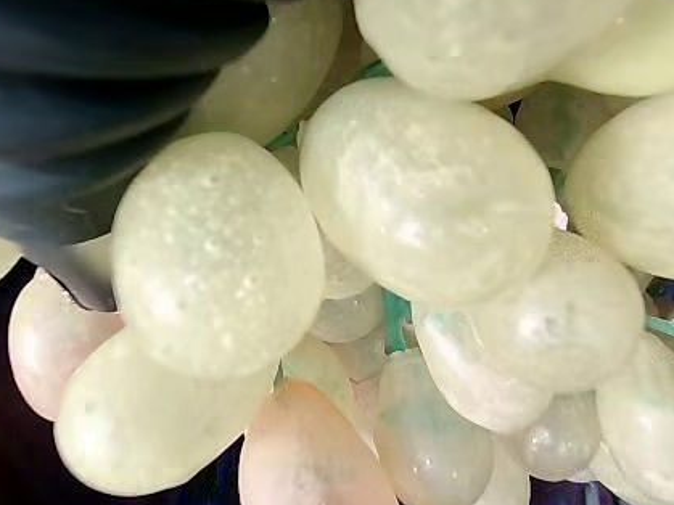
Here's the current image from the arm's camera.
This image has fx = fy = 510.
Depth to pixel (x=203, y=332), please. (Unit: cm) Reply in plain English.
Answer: From where the picture was taken, pixel (x=203, y=332) is about 6.4 cm away.
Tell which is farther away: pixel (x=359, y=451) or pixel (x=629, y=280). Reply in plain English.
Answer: From the camera's viewpoint, the farther of pixel (x=359, y=451) and pixel (x=629, y=280) is pixel (x=359, y=451).
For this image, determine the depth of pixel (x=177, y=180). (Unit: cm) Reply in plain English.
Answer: Relative to the camera, pixel (x=177, y=180) sits at a depth of 6.2 cm.
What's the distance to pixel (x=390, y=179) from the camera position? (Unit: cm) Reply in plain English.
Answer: The image puts pixel (x=390, y=179) at a depth of 6.1 cm.
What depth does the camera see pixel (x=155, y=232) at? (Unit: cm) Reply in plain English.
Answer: The z-distance from the camera to pixel (x=155, y=232) is 6.2 cm.
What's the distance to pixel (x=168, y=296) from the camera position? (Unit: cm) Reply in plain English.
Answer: The depth of pixel (x=168, y=296) is 6.2 cm.
